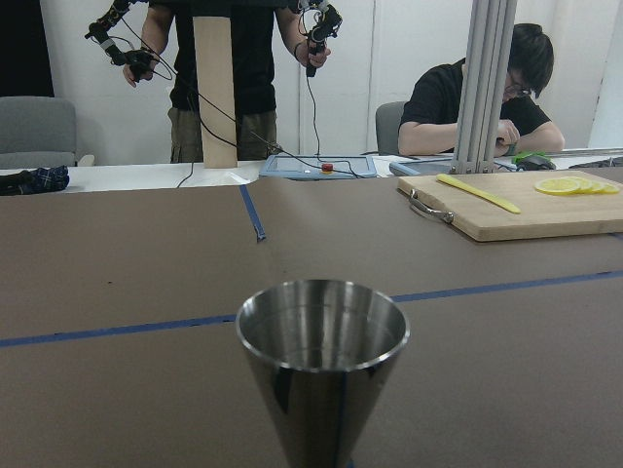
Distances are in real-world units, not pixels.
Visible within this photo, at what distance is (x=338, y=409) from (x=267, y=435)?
139 millimetres

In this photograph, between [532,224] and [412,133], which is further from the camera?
[412,133]

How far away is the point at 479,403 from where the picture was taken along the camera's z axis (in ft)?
0.86

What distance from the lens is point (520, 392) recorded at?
272 millimetres

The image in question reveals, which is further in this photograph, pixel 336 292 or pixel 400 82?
pixel 400 82

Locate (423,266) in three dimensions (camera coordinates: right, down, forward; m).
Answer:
(0.109, 0.029, 0.440)

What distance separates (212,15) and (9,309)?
102.5 cm

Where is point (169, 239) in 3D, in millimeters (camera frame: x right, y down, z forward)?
(-157, 3, 500)

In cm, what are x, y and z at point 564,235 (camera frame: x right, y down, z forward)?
(28.7, -0.1, 51.5)

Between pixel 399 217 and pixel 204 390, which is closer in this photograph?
pixel 204 390

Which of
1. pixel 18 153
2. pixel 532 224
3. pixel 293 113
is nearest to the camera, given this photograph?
pixel 532 224

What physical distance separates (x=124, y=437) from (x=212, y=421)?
4.6 cm

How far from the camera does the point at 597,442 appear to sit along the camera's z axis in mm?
236

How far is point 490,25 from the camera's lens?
69.4cm

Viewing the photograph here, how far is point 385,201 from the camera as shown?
64.5 cm

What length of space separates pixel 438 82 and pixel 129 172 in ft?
3.39

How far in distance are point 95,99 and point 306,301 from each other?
2575 millimetres

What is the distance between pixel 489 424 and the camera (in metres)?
0.25

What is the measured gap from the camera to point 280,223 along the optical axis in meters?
0.55

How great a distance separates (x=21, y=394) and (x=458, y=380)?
264mm

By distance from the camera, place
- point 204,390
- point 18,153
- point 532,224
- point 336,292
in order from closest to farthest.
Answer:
1. point 336,292
2. point 204,390
3. point 532,224
4. point 18,153

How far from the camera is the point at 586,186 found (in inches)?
24.70

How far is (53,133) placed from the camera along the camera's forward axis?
2.10 meters
